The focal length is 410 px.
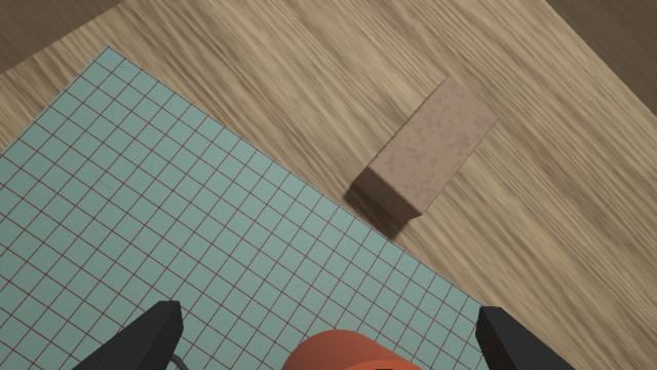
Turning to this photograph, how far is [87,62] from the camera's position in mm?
229

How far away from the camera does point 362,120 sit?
24.9 cm

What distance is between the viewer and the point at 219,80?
0.787 ft

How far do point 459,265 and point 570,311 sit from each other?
7.5 centimetres

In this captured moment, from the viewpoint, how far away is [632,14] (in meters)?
1.31

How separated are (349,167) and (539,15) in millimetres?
182

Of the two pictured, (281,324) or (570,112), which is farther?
(570,112)

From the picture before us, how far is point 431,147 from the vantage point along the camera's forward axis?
0.703 feet

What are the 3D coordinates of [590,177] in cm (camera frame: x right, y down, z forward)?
(17.2, -0.5, 26.8)

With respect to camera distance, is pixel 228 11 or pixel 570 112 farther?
pixel 570 112

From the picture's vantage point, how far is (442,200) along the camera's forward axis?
0.810 feet

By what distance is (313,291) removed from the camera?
0.22 m

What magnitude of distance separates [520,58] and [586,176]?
9.0 centimetres

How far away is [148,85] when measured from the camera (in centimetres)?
23.1

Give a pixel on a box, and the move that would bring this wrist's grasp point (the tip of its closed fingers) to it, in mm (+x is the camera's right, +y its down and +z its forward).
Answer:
[426, 151], offset (51, -66, 63)

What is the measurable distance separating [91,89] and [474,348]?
10.17 inches

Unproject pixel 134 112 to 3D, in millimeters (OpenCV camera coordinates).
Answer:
(-108, -40, 227)

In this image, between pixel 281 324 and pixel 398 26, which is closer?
pixel 281 324
